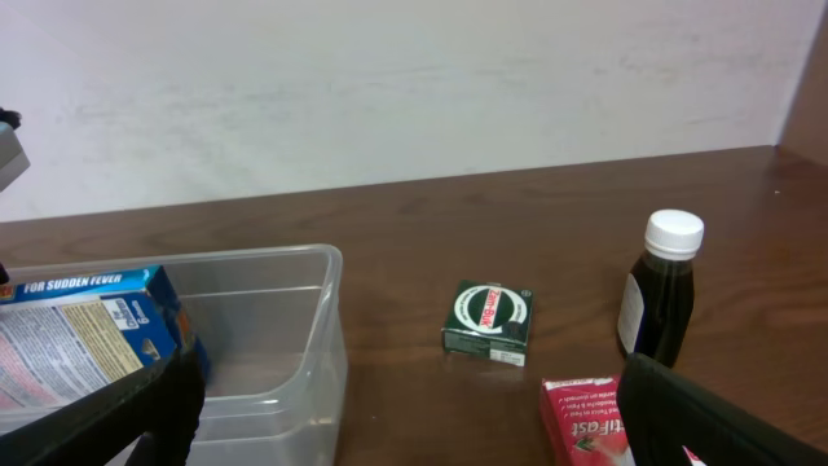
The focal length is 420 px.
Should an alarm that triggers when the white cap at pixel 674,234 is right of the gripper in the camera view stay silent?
No.
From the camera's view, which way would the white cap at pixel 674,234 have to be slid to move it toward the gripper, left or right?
Left.
